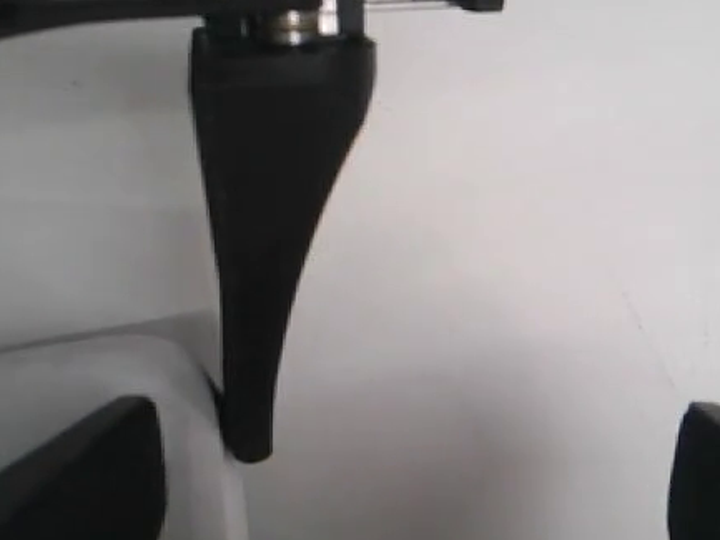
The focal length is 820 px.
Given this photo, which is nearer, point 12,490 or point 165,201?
point 12,490

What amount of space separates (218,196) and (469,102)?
0.102 m

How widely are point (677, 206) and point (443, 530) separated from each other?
0.301 ft

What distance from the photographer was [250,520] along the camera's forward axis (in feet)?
0.516

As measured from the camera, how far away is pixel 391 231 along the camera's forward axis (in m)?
0.184

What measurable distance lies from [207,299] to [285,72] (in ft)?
0.268

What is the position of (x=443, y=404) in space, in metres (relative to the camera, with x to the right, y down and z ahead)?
(0.017, 0.028, 0.167)

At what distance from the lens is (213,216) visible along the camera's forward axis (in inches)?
4.60

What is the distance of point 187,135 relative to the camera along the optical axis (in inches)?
7.70

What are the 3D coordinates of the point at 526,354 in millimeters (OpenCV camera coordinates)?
(35, 18, 171)

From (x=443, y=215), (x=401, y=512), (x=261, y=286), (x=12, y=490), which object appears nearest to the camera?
(x=12, y=490)

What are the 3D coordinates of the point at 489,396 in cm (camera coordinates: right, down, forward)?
(2.7, 2.6, 16.8)

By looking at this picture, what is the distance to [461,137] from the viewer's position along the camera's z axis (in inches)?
7.67

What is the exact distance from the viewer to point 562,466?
16.2cm

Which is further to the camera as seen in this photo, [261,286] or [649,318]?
[649,318]

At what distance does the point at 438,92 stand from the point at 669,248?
6.6 cm

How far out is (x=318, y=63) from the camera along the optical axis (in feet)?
0.353

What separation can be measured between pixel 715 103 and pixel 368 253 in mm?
96

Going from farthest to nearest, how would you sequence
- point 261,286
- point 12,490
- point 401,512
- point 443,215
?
point 443,215
point 401,512
point 261,286
point 12,490

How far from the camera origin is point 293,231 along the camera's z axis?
0.389 feet

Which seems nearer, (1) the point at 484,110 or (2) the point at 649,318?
(2) the point at 649,318

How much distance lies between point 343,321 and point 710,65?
0.116 meters

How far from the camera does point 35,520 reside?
8.6 cm
